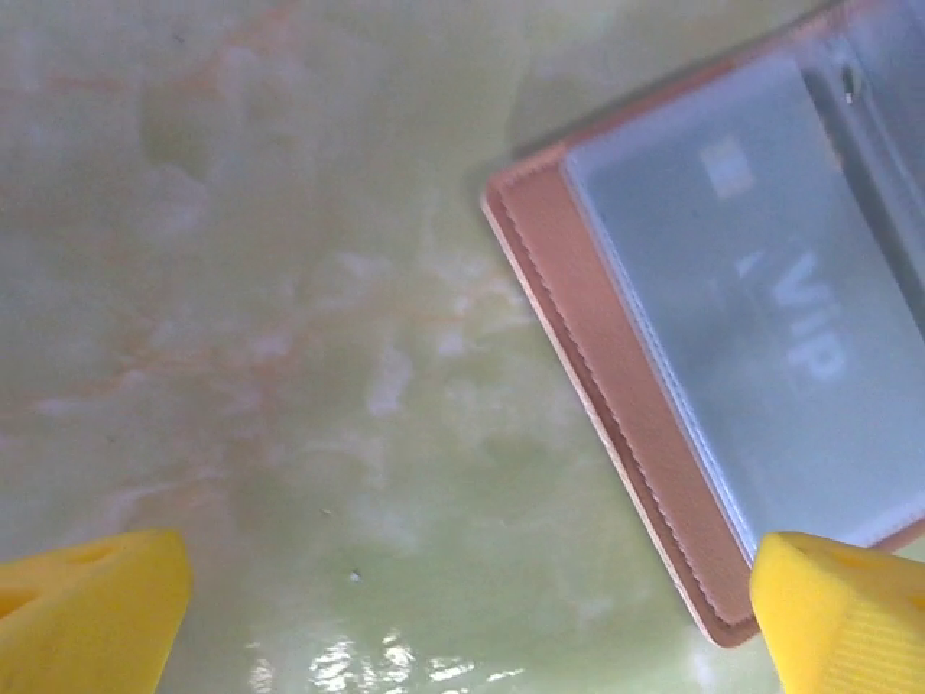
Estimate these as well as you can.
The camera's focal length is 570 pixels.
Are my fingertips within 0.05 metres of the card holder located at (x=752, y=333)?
nope
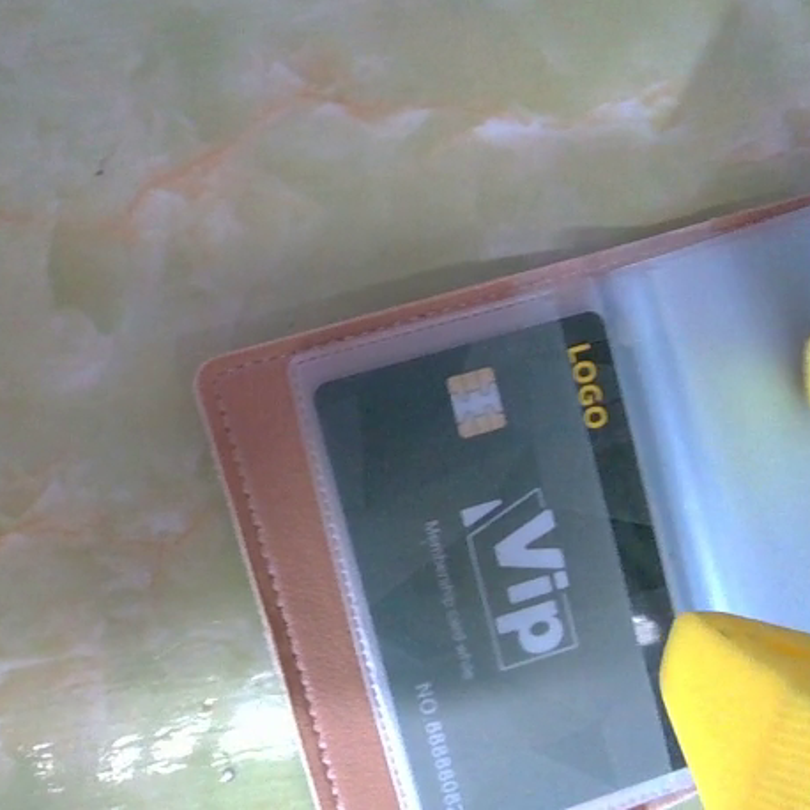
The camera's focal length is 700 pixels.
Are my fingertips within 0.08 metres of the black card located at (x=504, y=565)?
yep
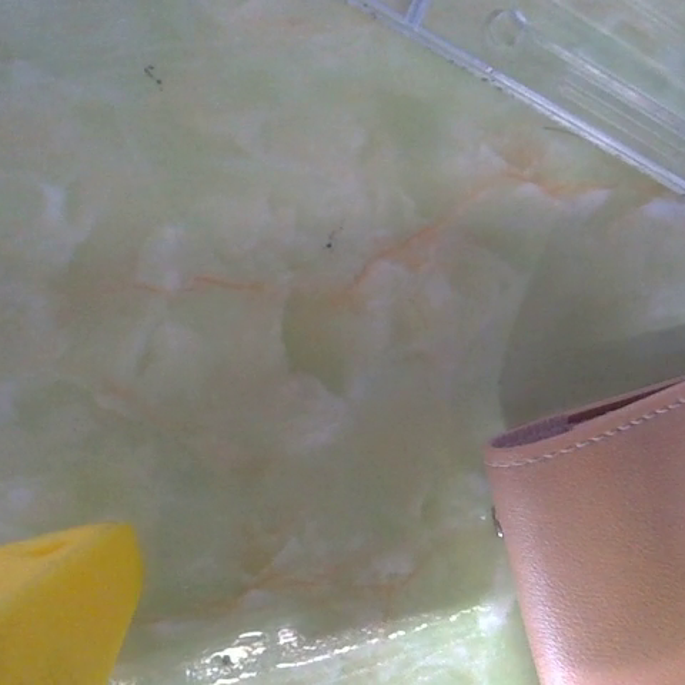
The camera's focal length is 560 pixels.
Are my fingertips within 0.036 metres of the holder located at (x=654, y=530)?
nope
